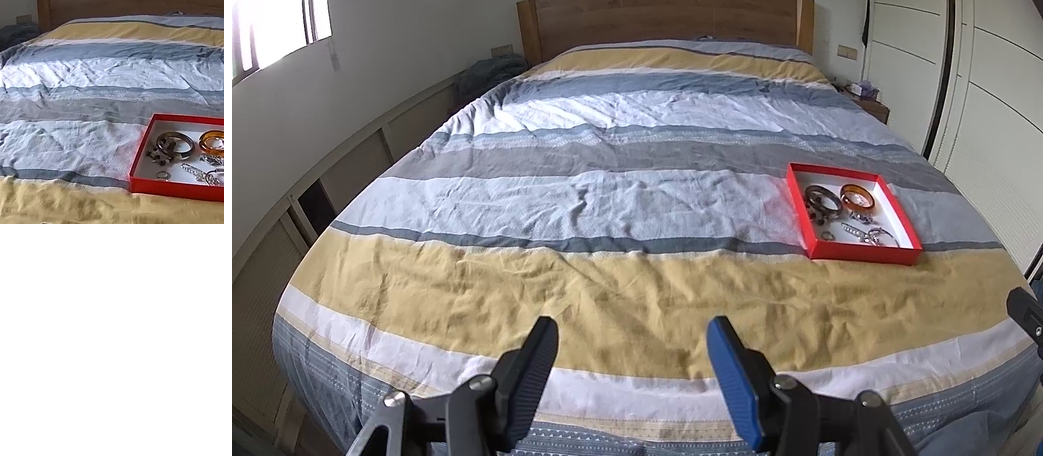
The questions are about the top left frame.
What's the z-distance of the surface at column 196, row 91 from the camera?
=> Maybe 75.8 cm.
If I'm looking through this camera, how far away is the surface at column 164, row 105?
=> The surface at column 164, row 105 sits about 67.8 cm away.
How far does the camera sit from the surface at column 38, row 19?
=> It's roughly 208.7 cm from the lens.
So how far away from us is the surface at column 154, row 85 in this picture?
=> I'd say 83.5 cm.
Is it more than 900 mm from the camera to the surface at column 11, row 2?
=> yes
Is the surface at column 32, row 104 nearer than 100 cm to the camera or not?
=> yes
